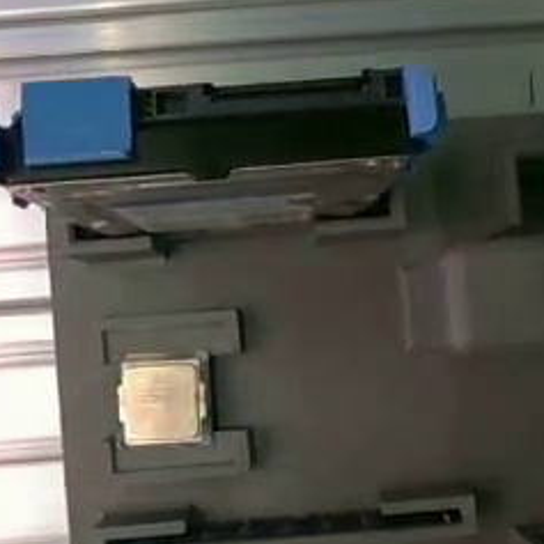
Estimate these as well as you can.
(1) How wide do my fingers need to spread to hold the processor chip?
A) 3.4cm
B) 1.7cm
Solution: A
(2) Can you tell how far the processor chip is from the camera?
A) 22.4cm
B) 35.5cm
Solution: B
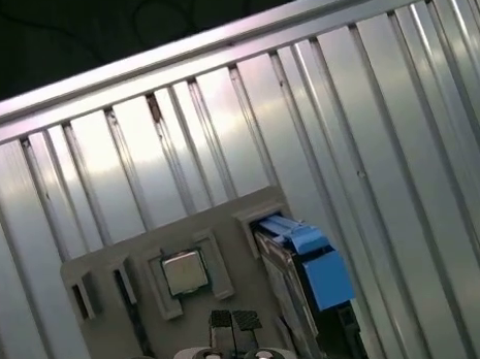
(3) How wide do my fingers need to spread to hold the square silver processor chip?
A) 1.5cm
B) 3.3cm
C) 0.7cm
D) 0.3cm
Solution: B
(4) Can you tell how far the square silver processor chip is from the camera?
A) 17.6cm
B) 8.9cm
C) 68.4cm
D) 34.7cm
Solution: D
